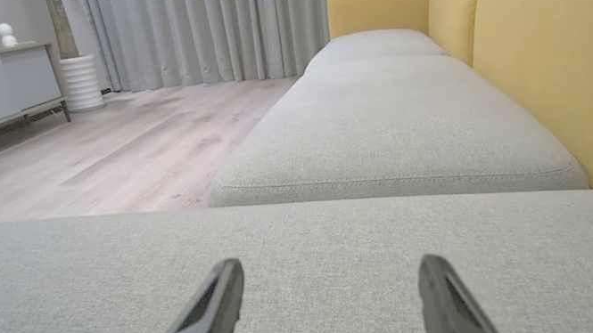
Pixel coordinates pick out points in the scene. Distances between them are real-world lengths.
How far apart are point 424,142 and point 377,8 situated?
7.406 feet

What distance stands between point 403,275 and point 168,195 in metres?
1.369

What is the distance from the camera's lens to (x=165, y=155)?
6.680 feet

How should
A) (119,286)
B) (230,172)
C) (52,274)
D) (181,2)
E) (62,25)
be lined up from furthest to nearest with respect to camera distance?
(181,2) → (62,25) → (230,172) → (52,274) → (119,286)

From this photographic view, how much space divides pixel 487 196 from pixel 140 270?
33.0cm

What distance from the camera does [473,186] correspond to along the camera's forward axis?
0.573 m

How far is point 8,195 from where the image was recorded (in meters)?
1.769

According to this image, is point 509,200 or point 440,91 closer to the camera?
point 509,200

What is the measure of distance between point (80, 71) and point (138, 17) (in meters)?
0.834

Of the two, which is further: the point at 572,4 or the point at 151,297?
the point at 572,4

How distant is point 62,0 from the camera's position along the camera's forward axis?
11.634 feet

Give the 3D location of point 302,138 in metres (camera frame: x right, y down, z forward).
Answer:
(0.011, -0.043, 0.722)

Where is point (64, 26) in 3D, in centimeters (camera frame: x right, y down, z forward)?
(-157.3, -94.0, 324.4)

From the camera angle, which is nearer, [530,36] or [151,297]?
[151,297]

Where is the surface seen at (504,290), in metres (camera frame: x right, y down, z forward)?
(0.132, 0.078, 0.263)

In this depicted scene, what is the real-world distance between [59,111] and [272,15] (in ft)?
5.648

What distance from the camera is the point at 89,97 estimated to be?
330.0cm

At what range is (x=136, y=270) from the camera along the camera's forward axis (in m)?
0.341

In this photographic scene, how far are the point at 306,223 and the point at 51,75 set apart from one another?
297.9 centimetres

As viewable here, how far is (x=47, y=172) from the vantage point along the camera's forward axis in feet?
6.581

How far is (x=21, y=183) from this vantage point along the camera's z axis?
1.903m

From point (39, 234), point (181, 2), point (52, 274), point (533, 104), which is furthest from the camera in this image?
point (181, 2)

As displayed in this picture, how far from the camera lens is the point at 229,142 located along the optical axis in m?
2.129
